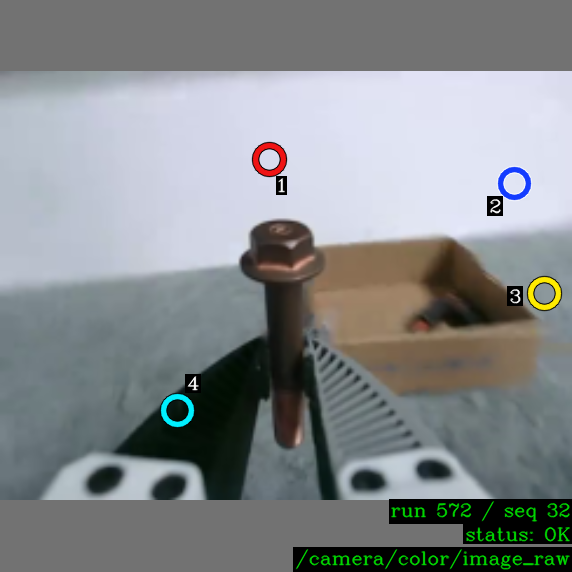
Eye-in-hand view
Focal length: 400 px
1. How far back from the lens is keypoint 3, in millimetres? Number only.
416
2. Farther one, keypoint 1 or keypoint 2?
keypoint 2
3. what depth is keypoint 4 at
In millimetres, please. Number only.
97
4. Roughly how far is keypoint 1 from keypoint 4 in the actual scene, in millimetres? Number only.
372
